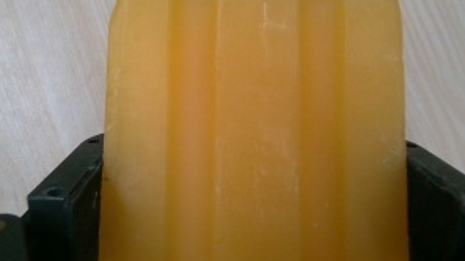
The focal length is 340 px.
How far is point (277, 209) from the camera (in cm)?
7.3
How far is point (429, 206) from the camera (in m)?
0.07
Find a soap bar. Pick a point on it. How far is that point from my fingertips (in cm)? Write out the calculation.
Where the fingertips would meet: at (238, 145), depth ~ 11.2 cm
Soap bar: at (255, 200), depth ~ 7.3 cm
Ahead = object depth - fingertip depth = 7.3 - 11.2 = -3.9 cm
Right of the fingertips ~ 0.1 cm
Down from the fingertips ~ 1.0 cm
Straight-line distance = sqrt(ahead**2 + right**2 + down**2) = sqrt((-3.9)**2 + 0.1**2 + 1.0**2) = 4.0 cm
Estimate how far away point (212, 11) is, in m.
0.08
